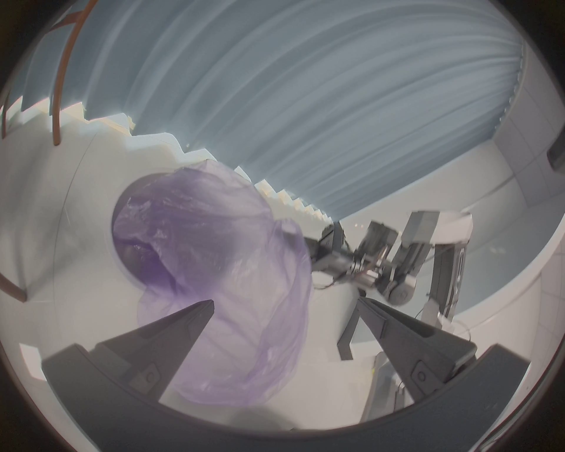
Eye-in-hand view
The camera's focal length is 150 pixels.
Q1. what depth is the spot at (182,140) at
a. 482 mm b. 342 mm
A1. a. 482 mm

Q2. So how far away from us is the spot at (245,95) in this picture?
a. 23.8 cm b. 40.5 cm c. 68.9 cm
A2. b. 40.5 cm

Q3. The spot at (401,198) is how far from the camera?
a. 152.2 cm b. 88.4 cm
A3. a. 152.2 cm

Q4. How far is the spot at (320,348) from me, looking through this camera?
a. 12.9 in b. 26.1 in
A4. b. 26.1 in

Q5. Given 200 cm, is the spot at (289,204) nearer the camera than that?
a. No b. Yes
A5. b. Yes

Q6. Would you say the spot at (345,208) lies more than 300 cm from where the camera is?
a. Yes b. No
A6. b. No

